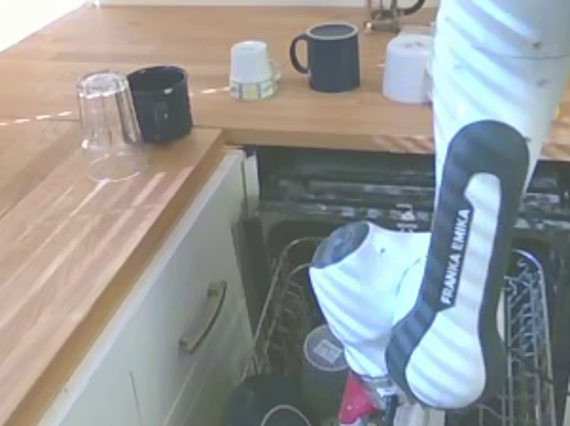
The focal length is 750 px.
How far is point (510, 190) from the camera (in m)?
0.575
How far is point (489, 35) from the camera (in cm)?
57.2
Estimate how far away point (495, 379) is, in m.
0.613
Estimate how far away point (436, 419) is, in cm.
79.4
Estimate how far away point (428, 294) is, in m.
0.611
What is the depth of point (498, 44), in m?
0.571
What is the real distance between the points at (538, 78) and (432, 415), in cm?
40.4
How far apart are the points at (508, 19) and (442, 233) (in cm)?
17.4
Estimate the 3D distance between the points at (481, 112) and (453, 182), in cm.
5.9
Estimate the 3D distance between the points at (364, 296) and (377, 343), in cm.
5.3
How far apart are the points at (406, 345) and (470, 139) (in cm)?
18.5
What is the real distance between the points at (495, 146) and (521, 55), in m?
0.072
